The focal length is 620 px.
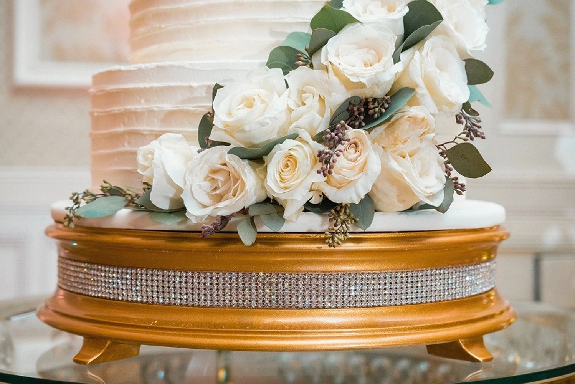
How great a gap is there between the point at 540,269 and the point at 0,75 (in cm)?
160

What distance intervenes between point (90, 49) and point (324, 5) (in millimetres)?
1161

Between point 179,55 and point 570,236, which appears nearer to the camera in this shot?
point 179,55

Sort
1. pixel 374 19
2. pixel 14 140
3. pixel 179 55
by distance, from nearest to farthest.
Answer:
pixel 374 19 < pixel 179 55 < pixel 14 140

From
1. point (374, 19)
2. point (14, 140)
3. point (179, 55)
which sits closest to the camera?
point (374, 19)

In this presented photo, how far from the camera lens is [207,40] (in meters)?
0.87

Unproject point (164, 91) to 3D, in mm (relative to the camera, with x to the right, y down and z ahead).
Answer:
(-164, -134, 831)

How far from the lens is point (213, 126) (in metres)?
0.76

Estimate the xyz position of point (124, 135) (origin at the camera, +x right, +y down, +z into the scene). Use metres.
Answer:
(-0.23, -0.08, 0.86)

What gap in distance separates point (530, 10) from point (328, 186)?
1.37 meters

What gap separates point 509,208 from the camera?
5.80 feet

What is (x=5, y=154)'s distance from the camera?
5.57 ft

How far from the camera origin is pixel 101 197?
32.4 inches

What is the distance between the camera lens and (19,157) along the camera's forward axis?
1702 millimetres

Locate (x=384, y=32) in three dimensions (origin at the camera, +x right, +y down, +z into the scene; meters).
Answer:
(0.11, -0.18, 0.70)

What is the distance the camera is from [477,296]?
2.75 feet

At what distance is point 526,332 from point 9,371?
836mm

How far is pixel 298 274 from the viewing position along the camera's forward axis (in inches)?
28.9

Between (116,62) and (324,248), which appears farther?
(116,62)

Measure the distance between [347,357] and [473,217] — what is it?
15.6 inches

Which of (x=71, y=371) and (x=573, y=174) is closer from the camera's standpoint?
(x=71, y=371)

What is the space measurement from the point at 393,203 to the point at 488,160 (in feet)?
3.71

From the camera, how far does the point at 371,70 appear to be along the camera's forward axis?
685mm
